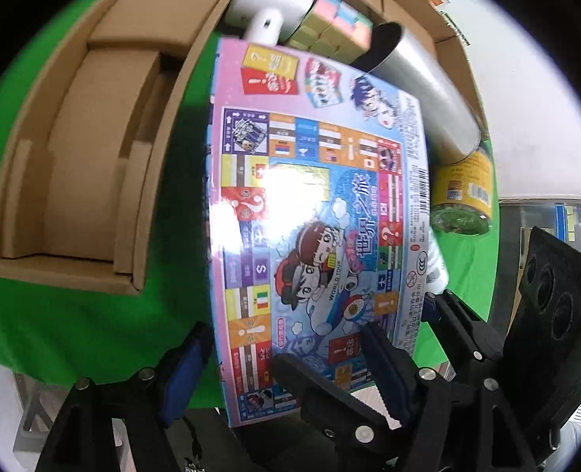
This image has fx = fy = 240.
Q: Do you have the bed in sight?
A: No.
Q: The point at 301,83 — depth? Tell me briefly.
A: 3.3 in or so.
Q: colourful board game box visible?
A: Yes.
